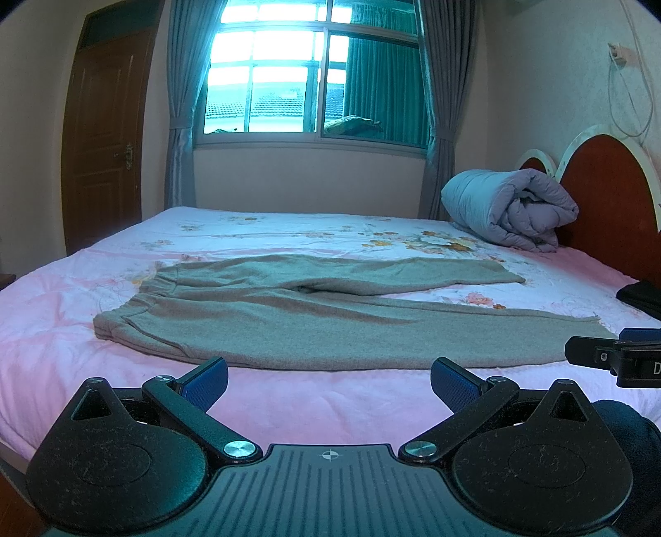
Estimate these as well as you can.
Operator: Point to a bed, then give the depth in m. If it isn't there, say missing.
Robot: <310, 397>, 0.3 m
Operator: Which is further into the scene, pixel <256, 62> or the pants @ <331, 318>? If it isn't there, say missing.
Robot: Pixel <256, 62>.
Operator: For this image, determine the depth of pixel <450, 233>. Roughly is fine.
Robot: 1.3 m.
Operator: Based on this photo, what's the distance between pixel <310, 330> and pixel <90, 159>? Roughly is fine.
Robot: 2.4 m.
